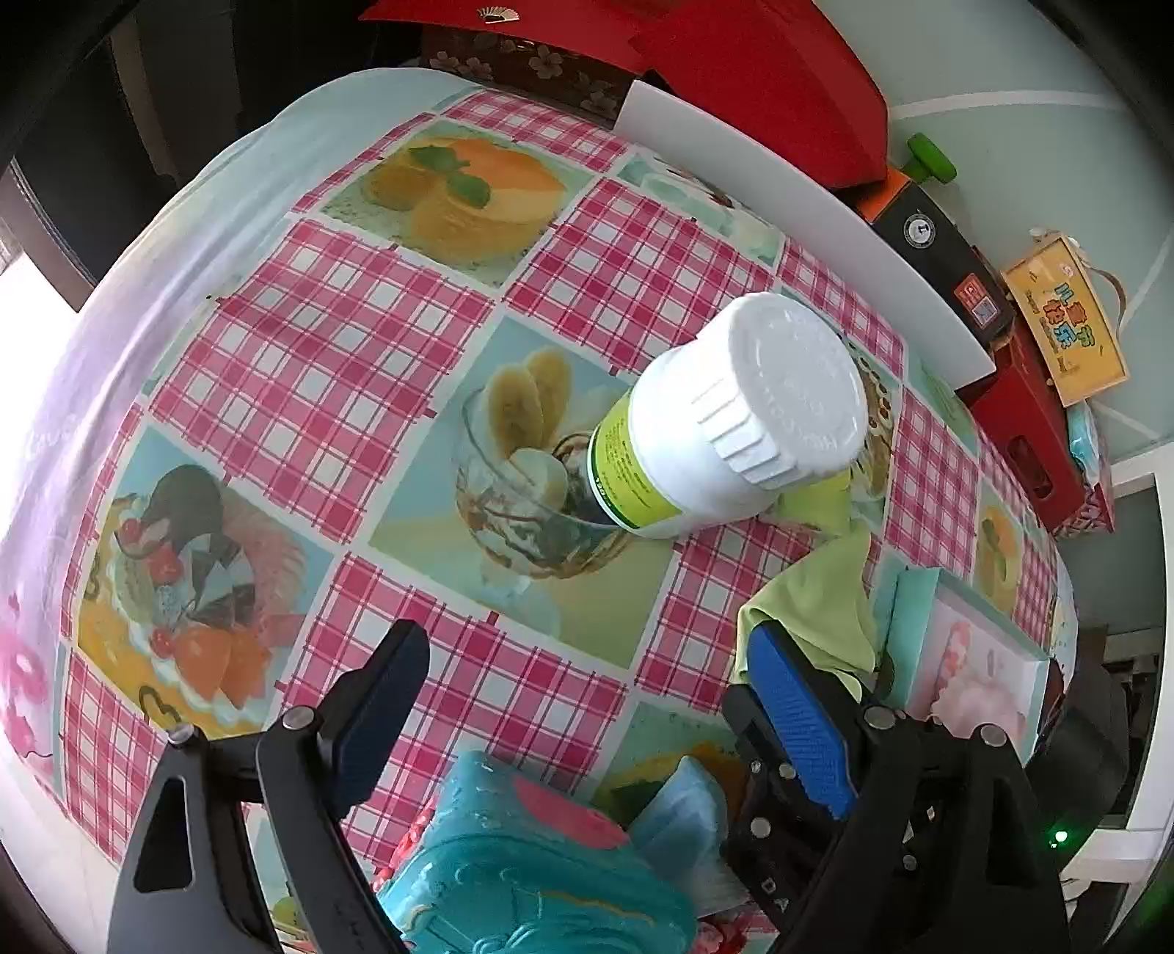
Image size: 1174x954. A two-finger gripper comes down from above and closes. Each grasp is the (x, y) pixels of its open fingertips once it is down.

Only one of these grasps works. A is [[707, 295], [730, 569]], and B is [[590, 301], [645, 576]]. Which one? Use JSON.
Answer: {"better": "A", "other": "slips"}

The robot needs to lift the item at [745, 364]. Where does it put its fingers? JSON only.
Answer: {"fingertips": [[664, 321], [792, 528]]}

